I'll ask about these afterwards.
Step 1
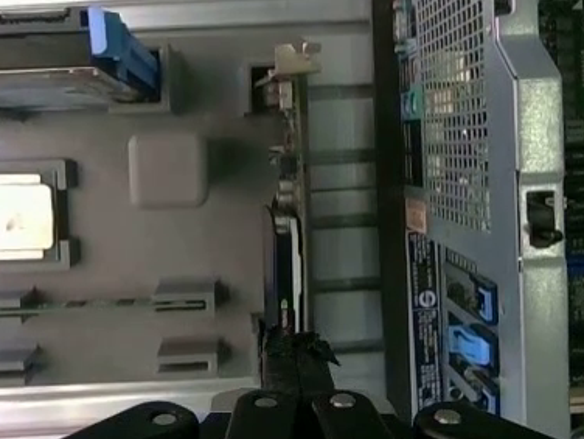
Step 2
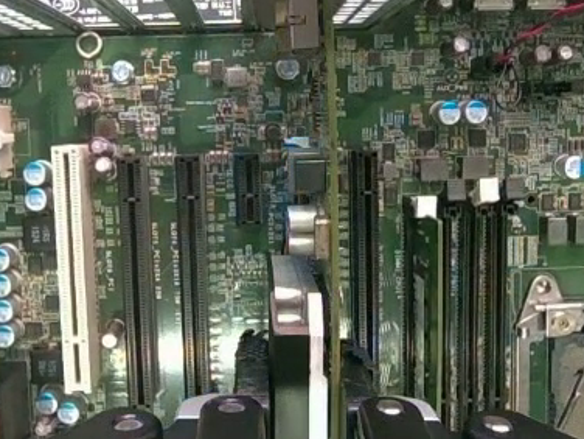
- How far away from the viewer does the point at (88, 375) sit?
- It's 213 mm away.
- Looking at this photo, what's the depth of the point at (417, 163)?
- Roughly 222 mm.
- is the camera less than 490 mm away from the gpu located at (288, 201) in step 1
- Yes.
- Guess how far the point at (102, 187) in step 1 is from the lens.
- Estimated at 362 mm.
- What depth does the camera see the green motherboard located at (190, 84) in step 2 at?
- The camera is 213 mm from the green motherboard located at (190, 84) in step 2.
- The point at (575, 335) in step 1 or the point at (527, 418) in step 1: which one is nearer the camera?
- It's the point at (527, 418) in step 1.
